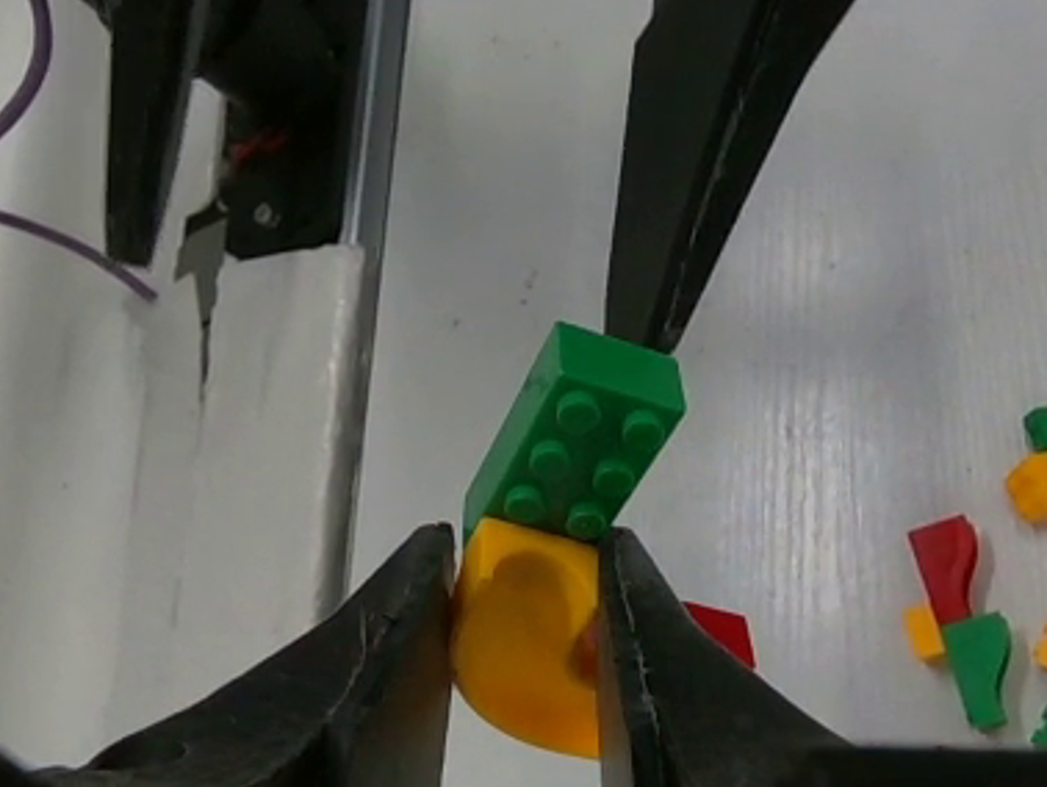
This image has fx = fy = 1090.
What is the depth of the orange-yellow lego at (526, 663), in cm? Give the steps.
Actual span ≈ 2.9 cm
Edge pixels: (526, 527), (526, 744)
Span in the image = 744 - 527 = 217 px
Depth = focal length · actual span / span in the image = 1090 · 2.9 / 217 = 14.6 cm
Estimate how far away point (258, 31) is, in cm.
51.3
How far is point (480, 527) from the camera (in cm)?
13.6
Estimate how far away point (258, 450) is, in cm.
51.5
